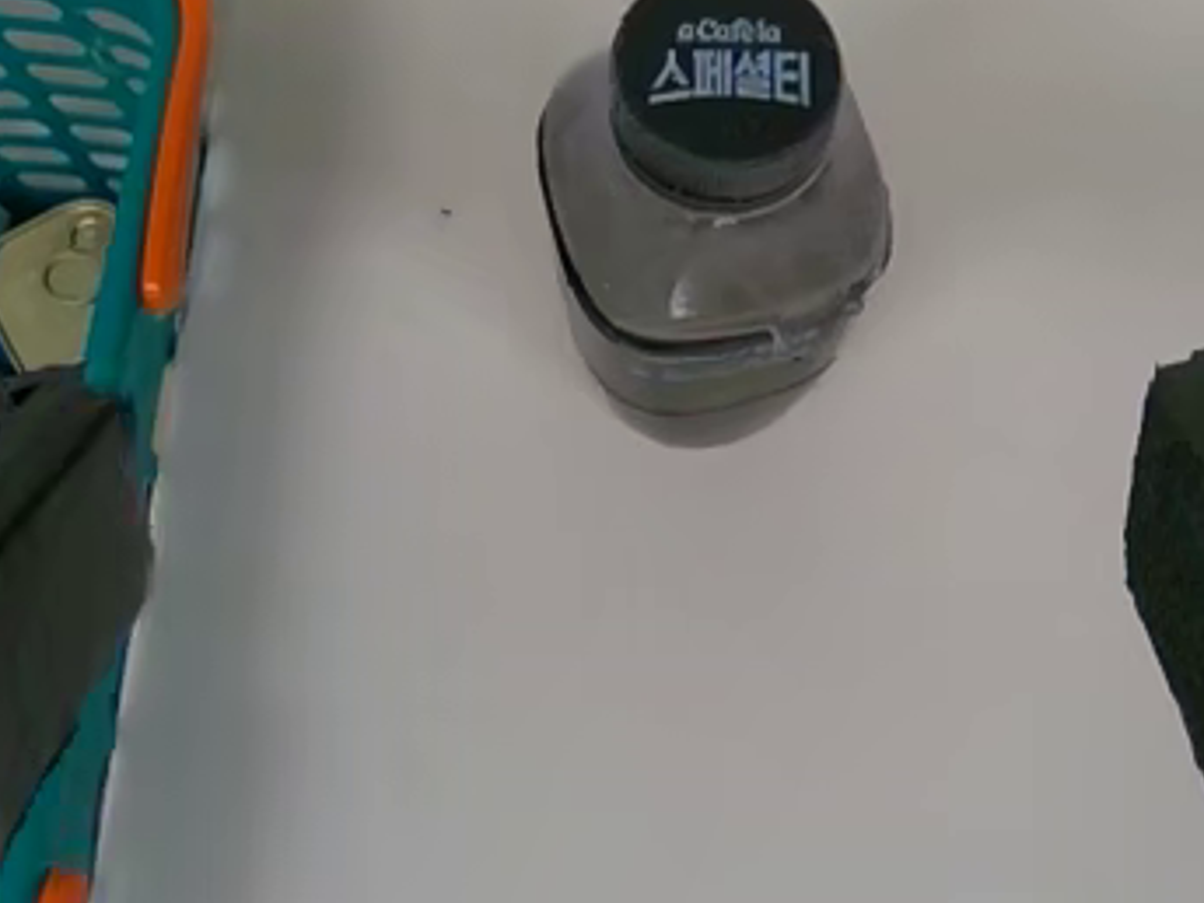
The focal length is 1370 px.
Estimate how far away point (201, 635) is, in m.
0.349
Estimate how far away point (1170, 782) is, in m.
0.350
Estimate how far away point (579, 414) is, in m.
0.373
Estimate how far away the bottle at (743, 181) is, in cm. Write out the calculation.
Actual span ≈ 6.4 cm
Edge pixels: (550, 229), (873, 149)
Apparent span = sqrt((873 - 550)^2 + (229 - 149)^2) = 333 px
Depth = focal length * actual span / apparent span = 1370 * 6.4 / 333 = 26.3 cm
